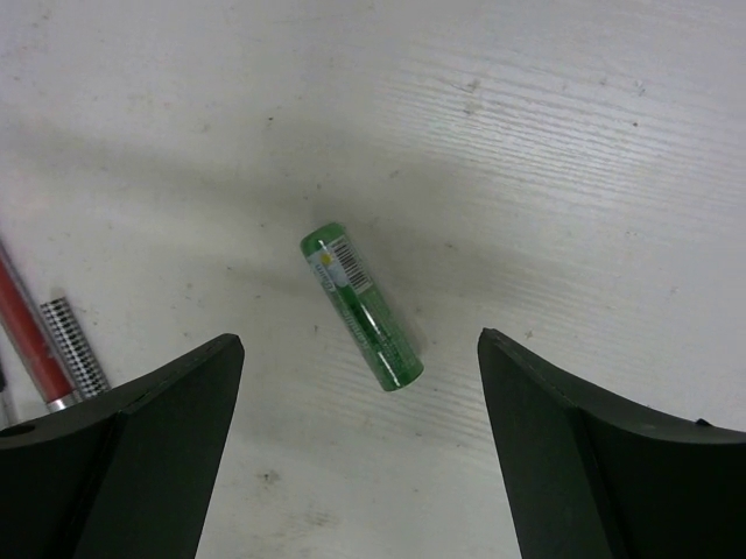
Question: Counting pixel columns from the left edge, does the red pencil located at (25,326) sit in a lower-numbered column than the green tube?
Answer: Yes.

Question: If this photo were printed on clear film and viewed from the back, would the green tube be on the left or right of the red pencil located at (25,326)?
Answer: Left.

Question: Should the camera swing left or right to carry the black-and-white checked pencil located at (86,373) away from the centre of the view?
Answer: Right.

